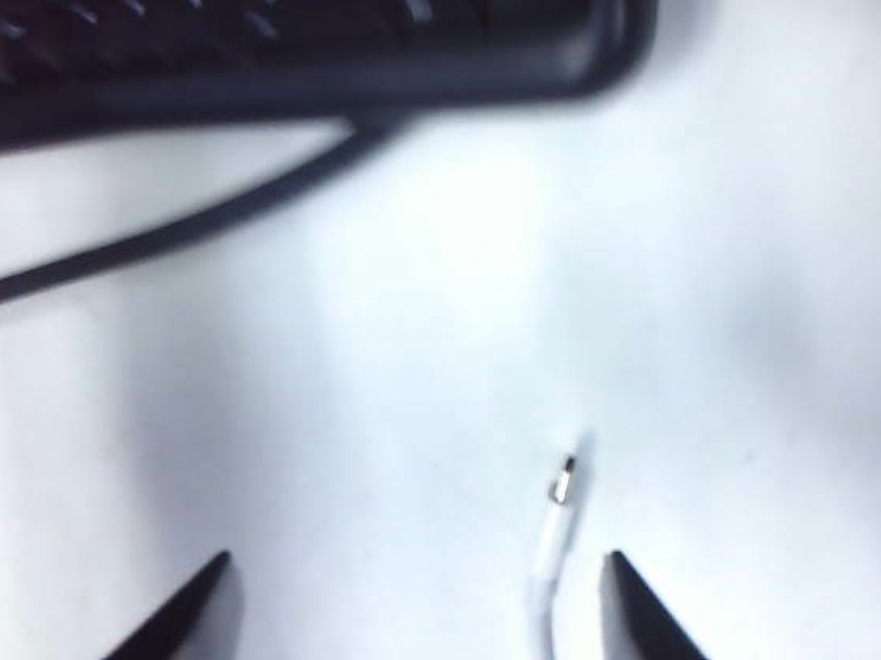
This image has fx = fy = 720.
### alignment move for the black keyboard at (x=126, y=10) (centimetres)? Roughly is fine.
Left 8 cm / up 5 cm.

### How far should I advance the hand so its fingertips are level with the black keyboard (centimetres)? Roughly is fine.
11 cm.

